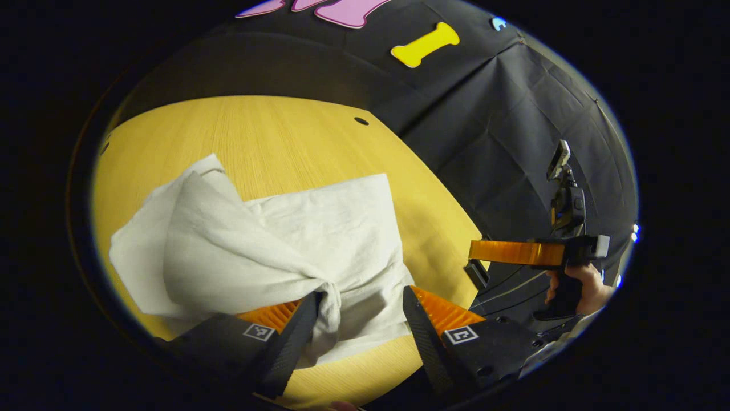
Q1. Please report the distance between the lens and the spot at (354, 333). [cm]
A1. 13.0

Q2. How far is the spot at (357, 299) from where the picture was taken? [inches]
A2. 6.2

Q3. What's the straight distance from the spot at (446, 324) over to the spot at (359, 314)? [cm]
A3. 9.8

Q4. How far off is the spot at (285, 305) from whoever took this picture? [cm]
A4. 9.8

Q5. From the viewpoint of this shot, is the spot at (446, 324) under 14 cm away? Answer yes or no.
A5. yes

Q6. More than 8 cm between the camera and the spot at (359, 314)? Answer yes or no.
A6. yes

